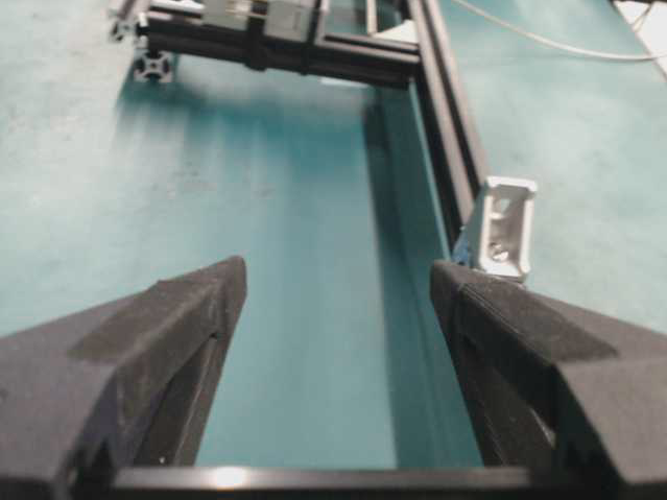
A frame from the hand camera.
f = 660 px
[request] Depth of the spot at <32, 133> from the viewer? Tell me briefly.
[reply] Close to 32.0 centimetres.
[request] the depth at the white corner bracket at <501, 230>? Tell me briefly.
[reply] Looks like 26.2 centimetres.
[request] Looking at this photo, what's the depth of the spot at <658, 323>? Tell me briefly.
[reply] Roughly 30.3 centimetres from the viewpoint.
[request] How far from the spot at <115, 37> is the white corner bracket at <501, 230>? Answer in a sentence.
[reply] The distance is about 22.6 centimetres.
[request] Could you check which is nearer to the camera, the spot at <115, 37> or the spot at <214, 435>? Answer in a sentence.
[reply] That would be the spot at <214, 435>.
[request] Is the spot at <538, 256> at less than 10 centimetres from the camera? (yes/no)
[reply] No.
